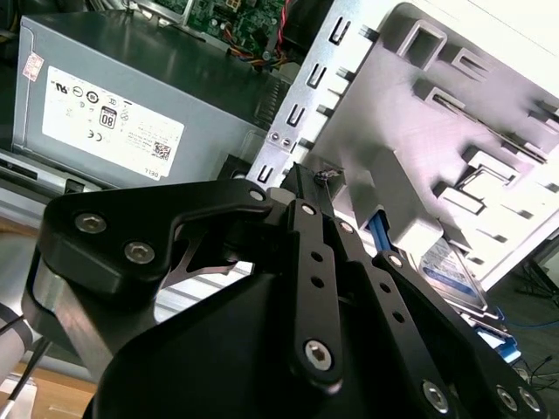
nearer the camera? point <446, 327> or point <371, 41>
point <446, 327>
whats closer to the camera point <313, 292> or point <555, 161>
point <313, 292>
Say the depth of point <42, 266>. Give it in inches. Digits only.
3.0
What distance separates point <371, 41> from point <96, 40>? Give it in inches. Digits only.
9.0
